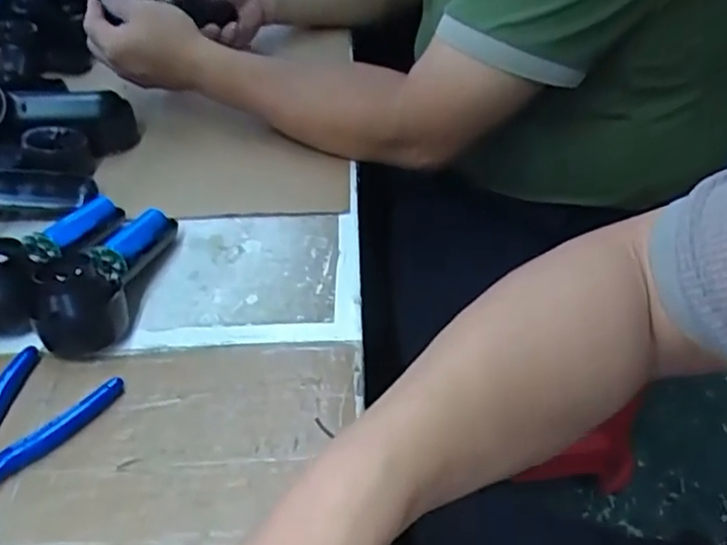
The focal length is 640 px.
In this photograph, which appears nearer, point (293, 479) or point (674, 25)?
point (293, 479)

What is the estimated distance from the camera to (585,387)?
325 mm

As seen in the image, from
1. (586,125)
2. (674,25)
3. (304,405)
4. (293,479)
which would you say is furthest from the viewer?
(586,125)

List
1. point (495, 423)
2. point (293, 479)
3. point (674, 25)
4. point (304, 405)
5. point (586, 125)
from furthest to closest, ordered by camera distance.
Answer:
point (586, 125) → point (674, 25) → point (304, 405) → point (293, 479) → point (495, 423)

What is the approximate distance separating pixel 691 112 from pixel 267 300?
1.638 ft

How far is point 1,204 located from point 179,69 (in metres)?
0.211

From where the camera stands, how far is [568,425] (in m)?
0.324

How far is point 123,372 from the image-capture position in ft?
1.400

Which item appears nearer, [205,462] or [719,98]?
[205,462]

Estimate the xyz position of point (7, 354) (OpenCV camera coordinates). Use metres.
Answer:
(-0.251, 0.058, 0.453)

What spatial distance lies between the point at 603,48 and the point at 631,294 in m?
0.337

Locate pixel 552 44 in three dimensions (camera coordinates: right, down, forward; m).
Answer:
(0.163, -0.196, 0.549)

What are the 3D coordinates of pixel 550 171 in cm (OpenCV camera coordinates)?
(21.1, -11.4, 72.1)

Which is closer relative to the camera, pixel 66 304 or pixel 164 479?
pixel 164 479

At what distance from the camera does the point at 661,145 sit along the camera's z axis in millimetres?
703

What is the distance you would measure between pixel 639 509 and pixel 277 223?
96.2cm

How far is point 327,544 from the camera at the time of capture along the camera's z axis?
0.229 meters

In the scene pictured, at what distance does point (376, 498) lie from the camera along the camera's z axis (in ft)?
0.782

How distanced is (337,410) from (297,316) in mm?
90

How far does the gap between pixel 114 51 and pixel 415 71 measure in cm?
30.6

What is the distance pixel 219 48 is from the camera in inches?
24.14

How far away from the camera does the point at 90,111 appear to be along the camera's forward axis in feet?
2.067

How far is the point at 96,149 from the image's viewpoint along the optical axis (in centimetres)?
62.9
